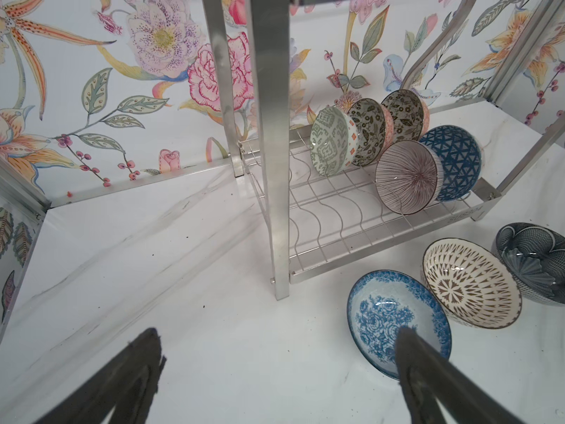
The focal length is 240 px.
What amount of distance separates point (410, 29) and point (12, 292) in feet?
3.046

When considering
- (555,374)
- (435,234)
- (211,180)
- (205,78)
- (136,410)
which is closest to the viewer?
(136,410)

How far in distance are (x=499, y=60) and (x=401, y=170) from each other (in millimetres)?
550

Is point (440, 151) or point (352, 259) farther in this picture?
point (440, 151)

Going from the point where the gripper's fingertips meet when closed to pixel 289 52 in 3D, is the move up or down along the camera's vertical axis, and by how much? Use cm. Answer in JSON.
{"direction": "up", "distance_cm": 12.6}

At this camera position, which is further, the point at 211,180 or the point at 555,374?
the point at 211,180

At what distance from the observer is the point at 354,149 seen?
0.404 m

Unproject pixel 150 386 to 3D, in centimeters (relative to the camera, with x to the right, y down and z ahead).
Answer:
(-4.9, 6.0, 8.8)

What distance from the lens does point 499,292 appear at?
1.065 ft

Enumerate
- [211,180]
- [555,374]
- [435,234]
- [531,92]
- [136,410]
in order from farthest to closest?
[531,92]
[211,180]
[435,234]
[555,374]
[136,410]

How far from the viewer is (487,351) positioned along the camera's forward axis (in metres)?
0.321

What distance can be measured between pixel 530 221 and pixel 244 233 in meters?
0.514

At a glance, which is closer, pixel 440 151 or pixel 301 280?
pixel 301 280

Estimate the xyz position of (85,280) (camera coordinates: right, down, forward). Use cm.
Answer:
(-32.0, 10.4, 38.3)

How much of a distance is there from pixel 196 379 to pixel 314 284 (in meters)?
0.197

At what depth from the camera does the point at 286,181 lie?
188mm

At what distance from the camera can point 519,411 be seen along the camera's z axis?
0.940 ft

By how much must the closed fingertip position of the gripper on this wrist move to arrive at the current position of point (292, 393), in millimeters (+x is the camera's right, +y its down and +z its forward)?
(14, 159, 202)

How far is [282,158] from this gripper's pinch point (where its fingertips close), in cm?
11.3

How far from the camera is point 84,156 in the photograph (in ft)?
1.545

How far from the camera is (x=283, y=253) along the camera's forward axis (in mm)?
268

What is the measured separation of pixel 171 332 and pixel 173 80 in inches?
15.84

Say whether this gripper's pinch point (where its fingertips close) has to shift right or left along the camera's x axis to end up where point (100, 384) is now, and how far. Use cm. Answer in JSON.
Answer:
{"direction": "left", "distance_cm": 4.9}

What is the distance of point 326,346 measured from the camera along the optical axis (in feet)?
1.068

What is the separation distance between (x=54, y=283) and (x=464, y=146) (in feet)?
2.220

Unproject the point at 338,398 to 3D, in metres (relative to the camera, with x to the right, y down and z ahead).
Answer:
(0.067, 0.211, 0.294)

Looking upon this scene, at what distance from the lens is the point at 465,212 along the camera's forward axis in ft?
1.218
